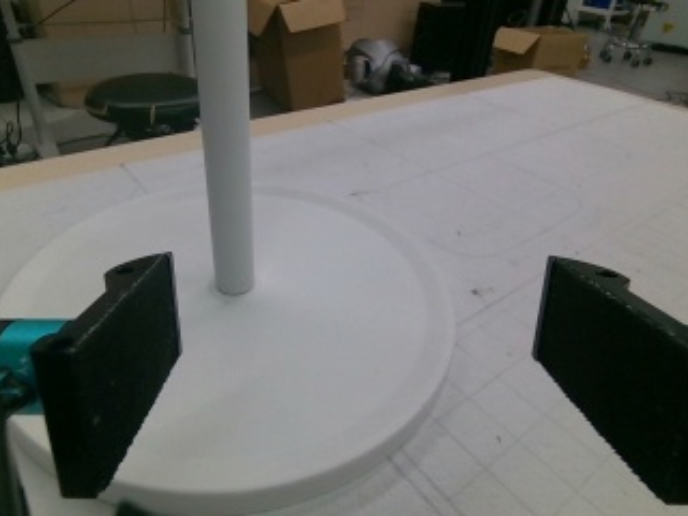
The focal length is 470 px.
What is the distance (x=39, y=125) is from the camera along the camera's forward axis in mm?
1693

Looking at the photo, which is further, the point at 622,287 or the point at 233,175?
the point at 233,175

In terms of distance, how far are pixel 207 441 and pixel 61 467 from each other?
9.8 cm

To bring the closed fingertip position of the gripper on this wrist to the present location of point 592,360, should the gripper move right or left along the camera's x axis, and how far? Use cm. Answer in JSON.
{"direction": "right", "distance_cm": 4.4}

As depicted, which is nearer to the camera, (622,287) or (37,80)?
(622,287)

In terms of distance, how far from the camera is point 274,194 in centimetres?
30.5

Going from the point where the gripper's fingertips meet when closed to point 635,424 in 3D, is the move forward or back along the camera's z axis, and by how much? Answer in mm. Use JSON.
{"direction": "back", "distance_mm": 36}

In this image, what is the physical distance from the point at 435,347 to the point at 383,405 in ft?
0.136

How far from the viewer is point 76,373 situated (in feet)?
0.205

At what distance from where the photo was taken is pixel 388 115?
49.7 cm

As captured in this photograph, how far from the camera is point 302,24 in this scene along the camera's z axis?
2031 millimetres

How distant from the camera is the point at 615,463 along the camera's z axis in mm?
181

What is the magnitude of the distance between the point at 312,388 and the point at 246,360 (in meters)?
0.030

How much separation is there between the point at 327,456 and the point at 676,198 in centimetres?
36.4

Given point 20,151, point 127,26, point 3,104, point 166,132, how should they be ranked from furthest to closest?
1. point 3,104
2. point 127,26
3. point 20,151
4. point 166,132

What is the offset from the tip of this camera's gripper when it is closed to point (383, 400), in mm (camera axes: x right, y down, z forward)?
(13, 48, 67)

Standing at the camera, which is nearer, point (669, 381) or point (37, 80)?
point (669, 381)

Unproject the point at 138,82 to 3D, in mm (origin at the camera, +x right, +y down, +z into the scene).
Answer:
(-539, -460, 1186)

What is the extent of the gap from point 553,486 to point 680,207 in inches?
11.62

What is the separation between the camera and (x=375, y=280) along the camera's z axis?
24.3 centimetres

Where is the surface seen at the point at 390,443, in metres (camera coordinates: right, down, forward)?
(0.016, 0.067, 0.170)

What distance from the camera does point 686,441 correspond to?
0.227ft

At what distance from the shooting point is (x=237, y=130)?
0.584 ft

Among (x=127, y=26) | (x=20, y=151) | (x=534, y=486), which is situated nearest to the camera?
(x=534, y=486)

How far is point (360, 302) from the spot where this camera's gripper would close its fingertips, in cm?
11.5

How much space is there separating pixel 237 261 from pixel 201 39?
95mm

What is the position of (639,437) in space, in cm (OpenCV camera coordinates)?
(4.7, 2.9, 7.8)
